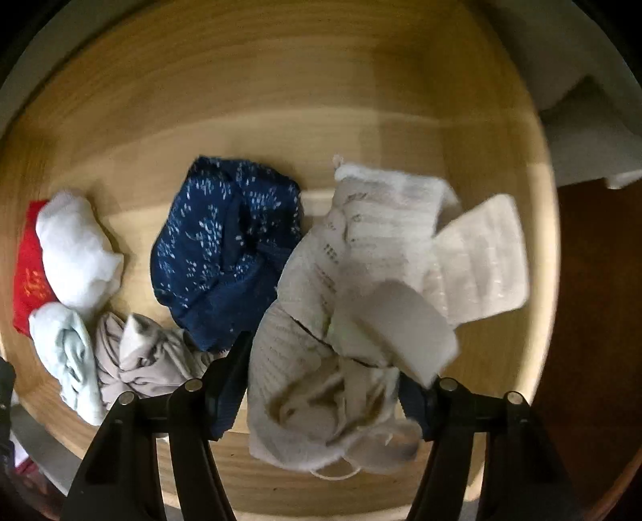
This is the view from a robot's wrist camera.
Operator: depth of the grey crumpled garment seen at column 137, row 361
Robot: around 9.0 cm
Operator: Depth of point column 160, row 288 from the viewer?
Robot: around 10.2 cm
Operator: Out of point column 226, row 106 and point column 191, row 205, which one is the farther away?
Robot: point column 226, row 106
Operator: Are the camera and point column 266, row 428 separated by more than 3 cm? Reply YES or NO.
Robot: YES
